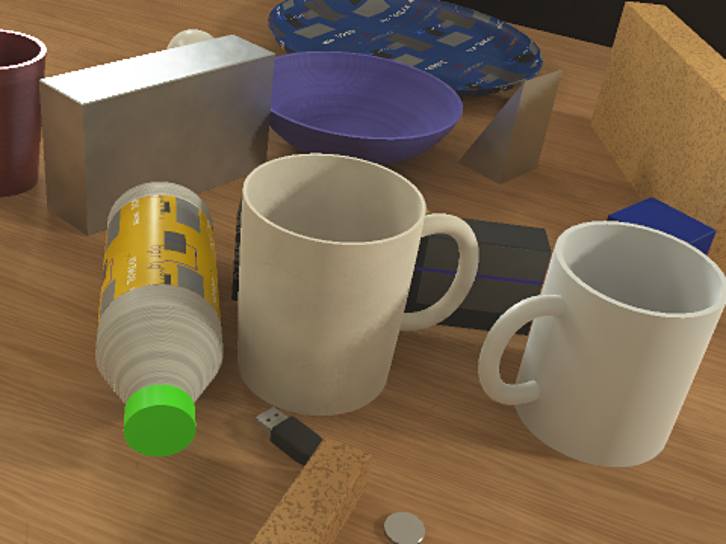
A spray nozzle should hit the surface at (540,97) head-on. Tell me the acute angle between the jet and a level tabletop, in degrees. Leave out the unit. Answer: 0
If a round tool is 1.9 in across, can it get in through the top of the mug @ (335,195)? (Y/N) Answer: Y
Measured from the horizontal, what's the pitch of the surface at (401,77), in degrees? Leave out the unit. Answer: 62
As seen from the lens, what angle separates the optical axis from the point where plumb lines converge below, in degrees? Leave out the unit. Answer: 57
